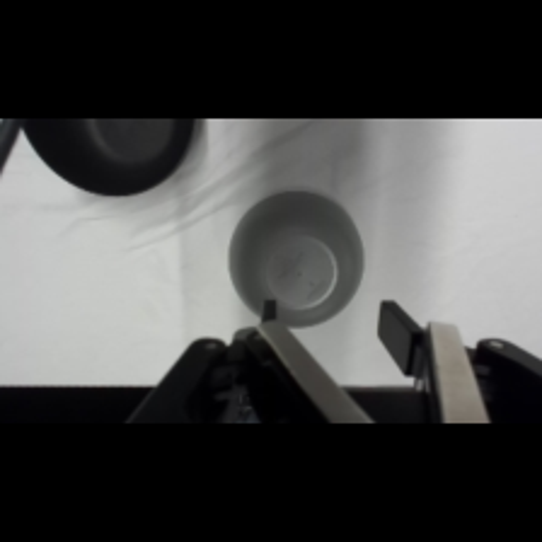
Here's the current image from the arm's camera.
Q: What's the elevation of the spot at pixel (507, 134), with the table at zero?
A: 0.0 cm
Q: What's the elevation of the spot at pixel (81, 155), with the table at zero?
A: 1.9 cm
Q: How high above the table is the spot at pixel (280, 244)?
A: 3.6 cm
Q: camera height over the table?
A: 37.7 cm
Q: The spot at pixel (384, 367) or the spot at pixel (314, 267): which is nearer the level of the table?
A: the spot at pixel (384, 367)
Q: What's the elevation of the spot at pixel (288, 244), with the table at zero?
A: 3.8 cm
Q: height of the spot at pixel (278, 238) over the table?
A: 3.1 cm
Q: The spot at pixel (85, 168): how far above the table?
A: 3.0 cm
